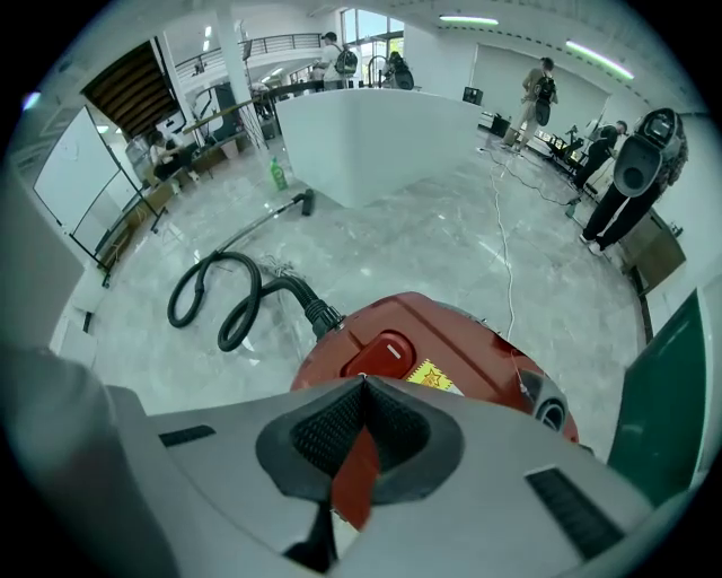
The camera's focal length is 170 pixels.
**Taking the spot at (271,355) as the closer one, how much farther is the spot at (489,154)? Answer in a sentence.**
The gap is 106.1 centimetres.

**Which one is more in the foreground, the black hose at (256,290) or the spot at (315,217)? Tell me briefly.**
The black hose at (256,290), by the look of it.

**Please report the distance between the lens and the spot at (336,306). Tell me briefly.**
Estimated at 63.2 centimetres.

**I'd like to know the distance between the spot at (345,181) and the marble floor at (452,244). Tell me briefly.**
approx 61.8 centimetres

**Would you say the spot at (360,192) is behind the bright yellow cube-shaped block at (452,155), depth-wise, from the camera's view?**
I don't see the bright yellow cube-shaped block anywhere in the frame.

